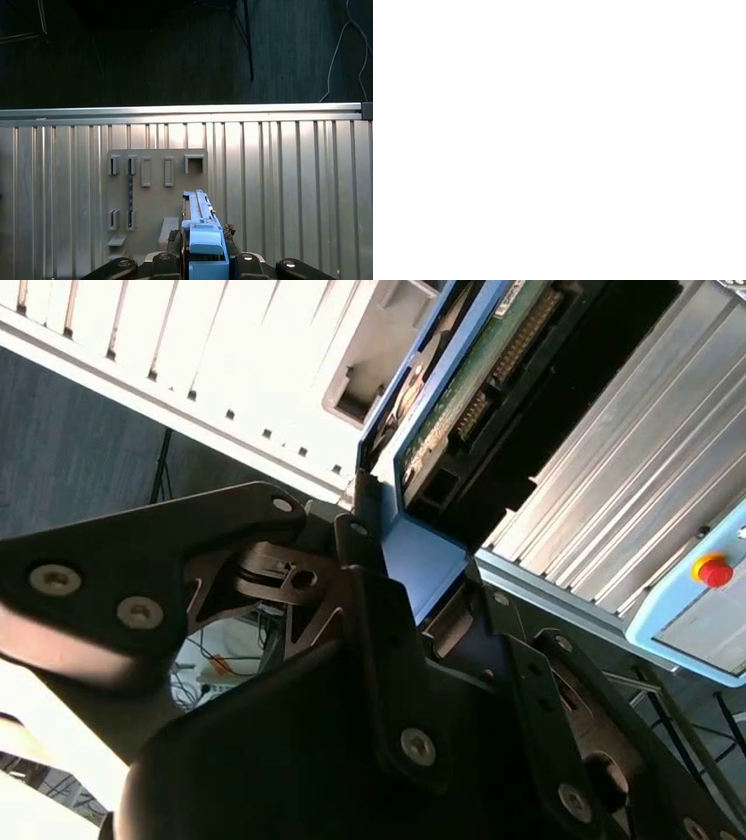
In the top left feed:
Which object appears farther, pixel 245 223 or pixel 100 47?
pixel 100 47

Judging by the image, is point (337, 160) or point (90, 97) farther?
point (90, 97)

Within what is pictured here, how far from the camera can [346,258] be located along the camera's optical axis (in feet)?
1.579

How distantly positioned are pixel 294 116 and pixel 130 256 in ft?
1.471

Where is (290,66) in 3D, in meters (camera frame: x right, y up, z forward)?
(0.581, 0.426, 1.279)

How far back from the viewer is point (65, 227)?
18.77 inches

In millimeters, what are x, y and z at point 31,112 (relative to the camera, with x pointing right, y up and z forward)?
(-324, 63, 477)

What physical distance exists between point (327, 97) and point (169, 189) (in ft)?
3.947

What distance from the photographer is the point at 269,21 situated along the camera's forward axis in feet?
4.222

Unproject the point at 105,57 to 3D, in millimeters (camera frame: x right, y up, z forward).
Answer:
(-456, 480, 1293)

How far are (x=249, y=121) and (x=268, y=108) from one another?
48mm

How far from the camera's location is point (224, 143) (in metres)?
0.486

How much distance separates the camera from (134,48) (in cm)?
129.1

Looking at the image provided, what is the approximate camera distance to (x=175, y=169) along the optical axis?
0.471 m

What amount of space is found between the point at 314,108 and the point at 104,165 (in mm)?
459

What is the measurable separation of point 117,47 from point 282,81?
3.078ft

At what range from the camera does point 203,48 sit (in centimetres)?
128.2

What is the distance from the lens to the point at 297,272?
9.8 centimetres

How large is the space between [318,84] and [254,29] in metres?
0.474

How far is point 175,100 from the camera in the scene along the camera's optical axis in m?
1.276

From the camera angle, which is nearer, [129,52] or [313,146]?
[313,146]
